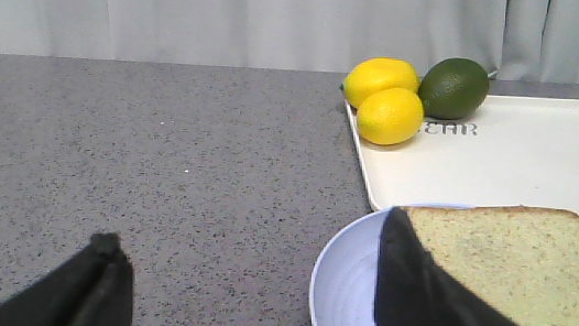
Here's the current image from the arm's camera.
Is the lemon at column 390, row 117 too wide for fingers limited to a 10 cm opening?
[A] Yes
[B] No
[B]
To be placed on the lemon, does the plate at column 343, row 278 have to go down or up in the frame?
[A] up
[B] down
[A]
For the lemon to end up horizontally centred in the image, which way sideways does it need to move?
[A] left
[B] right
[A]
